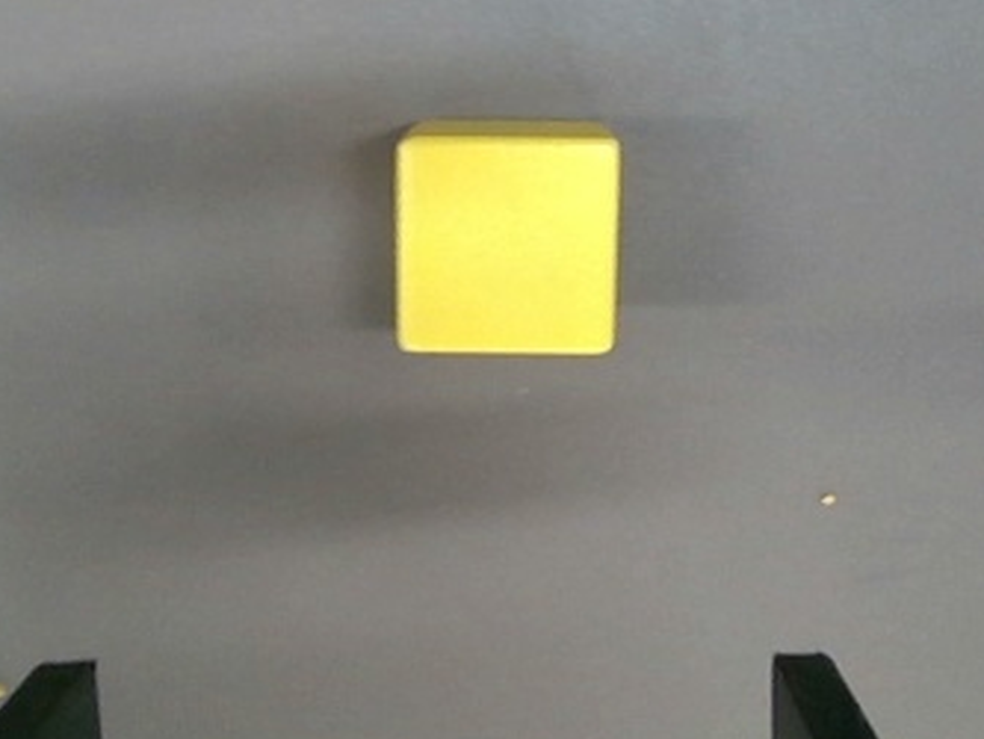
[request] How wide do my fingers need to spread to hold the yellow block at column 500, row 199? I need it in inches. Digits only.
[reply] 1.9
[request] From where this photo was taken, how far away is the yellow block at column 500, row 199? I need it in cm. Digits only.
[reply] 25.6
